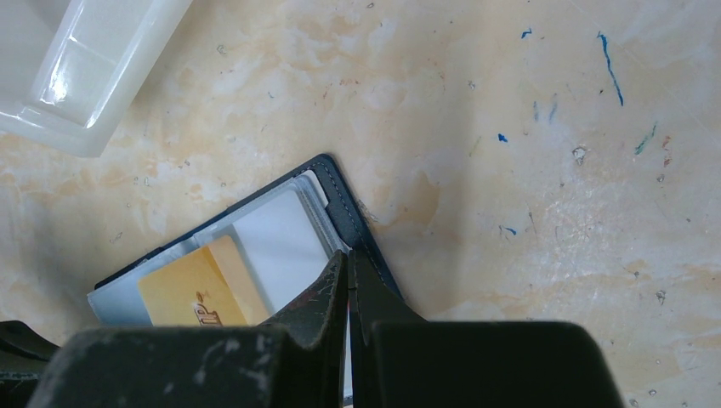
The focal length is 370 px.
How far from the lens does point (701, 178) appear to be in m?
0.116

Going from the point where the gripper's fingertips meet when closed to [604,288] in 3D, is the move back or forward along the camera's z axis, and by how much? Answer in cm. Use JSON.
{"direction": "back", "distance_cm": 1.8}

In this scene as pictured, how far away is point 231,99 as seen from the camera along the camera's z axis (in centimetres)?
16.3

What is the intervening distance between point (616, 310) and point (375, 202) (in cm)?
9.7

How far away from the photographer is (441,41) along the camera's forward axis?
132 mm

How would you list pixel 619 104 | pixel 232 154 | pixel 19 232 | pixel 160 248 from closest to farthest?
1. pixel 619 104
2. pixel 232 154
3. pixel 160 248
4. pixel 19 232

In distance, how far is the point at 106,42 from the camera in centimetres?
13.1

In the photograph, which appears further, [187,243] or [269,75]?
[187,243]

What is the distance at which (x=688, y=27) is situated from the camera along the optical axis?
111 millimetres

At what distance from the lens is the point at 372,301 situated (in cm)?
9.2

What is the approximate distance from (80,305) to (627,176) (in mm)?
285

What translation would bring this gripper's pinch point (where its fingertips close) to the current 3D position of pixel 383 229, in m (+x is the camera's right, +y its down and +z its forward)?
(0.013, -0.011, 0.003)

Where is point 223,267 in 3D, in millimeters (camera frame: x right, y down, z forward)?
(-64, 28, 169)

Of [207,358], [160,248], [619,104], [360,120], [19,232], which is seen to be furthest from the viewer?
[19,232]

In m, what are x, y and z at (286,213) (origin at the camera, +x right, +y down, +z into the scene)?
(-0.032, 0.003, 0.162)

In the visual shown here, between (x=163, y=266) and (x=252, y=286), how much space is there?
0.051 m

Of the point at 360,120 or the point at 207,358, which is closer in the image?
the point at 207,358

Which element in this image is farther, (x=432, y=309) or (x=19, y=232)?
(x=19, y=232)

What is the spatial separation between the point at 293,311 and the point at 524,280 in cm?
9.4

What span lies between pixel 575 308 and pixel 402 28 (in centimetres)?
12.2

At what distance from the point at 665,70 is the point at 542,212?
0.057 m

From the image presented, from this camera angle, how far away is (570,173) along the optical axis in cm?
12.7

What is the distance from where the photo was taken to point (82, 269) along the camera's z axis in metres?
0.212

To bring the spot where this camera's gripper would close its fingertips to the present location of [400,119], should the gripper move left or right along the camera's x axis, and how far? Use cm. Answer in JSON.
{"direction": "right", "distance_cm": 1.9}

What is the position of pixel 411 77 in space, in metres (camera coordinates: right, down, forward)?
(0.019, -0.048, 0.138)

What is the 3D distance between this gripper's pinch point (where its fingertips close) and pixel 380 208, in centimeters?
2.3

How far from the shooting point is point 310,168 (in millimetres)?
156
